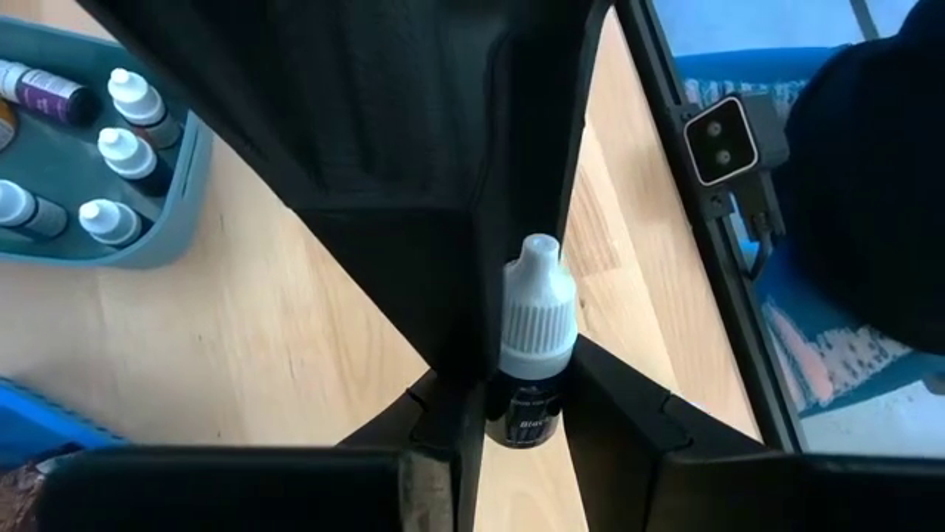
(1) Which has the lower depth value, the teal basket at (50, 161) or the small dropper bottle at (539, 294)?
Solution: the small dropper bottle
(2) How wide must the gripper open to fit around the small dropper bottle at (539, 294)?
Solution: 0.5 in
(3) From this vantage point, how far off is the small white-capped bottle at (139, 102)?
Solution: 8.2 in
